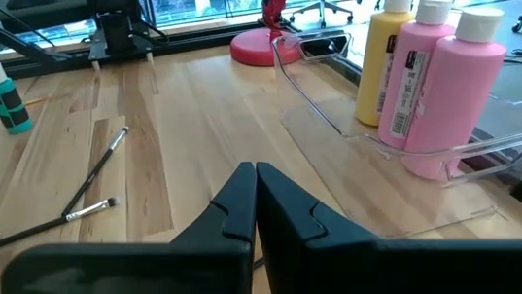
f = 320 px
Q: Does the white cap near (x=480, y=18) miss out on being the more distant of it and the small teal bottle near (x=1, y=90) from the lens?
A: yes
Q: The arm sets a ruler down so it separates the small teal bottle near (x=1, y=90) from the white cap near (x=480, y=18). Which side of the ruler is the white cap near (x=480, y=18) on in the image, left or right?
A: right
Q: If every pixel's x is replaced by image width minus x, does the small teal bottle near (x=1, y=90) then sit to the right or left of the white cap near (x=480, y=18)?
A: right
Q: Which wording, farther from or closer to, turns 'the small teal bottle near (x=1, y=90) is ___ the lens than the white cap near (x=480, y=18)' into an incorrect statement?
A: closer to
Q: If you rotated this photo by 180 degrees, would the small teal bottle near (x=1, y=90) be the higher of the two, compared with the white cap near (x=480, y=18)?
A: yes
